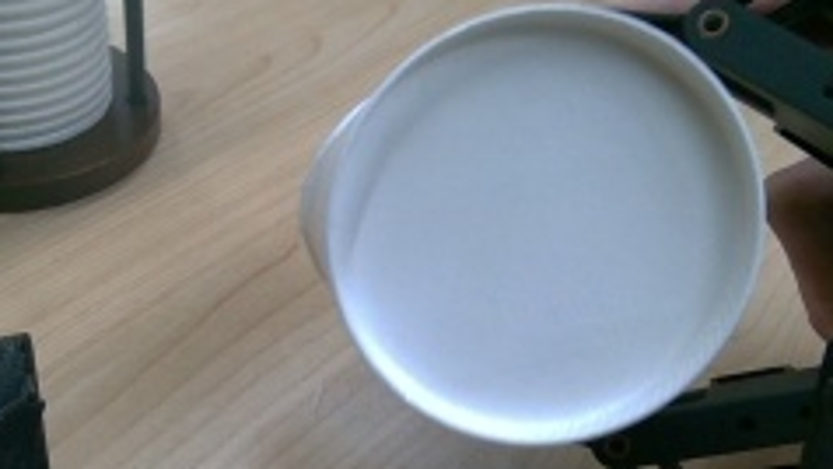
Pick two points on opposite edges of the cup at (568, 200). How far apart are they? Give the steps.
True size ≈ 5.8 cm
Edge pixels: (388, 381), (702, 67)
Size in the image = √((702 - 388)² + (381 - 67)²) = 444 px
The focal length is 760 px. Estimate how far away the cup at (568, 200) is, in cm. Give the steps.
Distance = focal length × true size / size in the image = 760 × 5.8 / 444 = 9.9 cm
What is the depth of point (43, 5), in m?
0.23
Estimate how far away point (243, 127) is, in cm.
30.0
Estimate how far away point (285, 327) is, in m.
0.23
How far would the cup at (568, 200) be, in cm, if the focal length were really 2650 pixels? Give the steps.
Distance = focal length × true size / size in the image = 2650 × 5.8 / 444 = 34.6 cm
